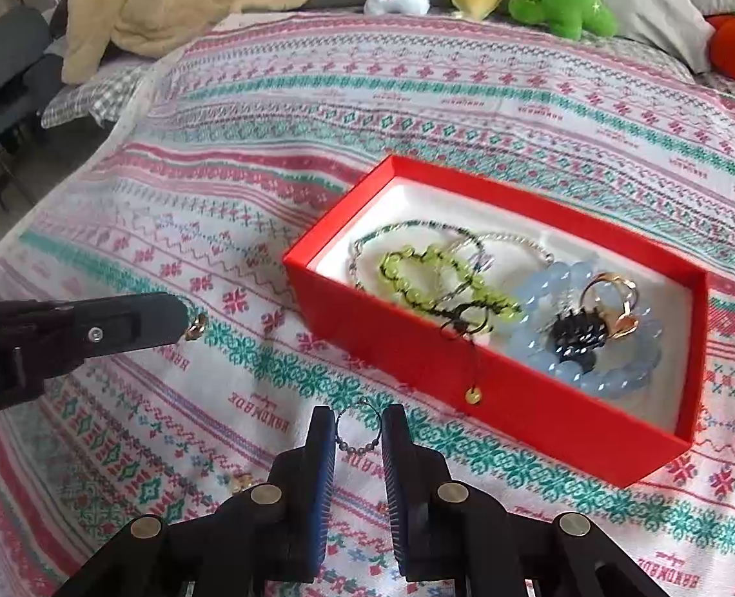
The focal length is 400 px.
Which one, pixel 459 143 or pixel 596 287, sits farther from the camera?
pixel 459 143

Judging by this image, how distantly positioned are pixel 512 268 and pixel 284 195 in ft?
0.571

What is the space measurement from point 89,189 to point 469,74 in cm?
41.7

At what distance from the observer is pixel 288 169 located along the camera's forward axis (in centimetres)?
29.3

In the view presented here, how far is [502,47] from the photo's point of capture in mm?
344

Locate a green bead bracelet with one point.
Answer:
(438,276)

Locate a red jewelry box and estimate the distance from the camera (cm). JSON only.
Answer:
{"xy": [410, 352], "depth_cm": 15.8}

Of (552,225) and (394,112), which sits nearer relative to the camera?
(552,225)

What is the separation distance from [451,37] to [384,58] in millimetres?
81

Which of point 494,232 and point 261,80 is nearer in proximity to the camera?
point 494,232

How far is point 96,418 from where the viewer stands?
0.186 m

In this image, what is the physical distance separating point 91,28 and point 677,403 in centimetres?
124.4

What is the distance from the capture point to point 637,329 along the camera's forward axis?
0.141 metres

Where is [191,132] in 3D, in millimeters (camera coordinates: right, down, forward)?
(-193, -185, 381)

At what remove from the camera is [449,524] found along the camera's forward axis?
72 millimetres

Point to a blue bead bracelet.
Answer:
[603, 367]

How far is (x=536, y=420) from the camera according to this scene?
13.8 centimetres

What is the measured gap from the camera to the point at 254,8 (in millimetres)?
536

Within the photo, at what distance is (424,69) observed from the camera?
36.2 cm

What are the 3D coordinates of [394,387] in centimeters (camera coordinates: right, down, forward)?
(1.3, 4.1, 18.3)

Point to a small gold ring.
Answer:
(195, 327)
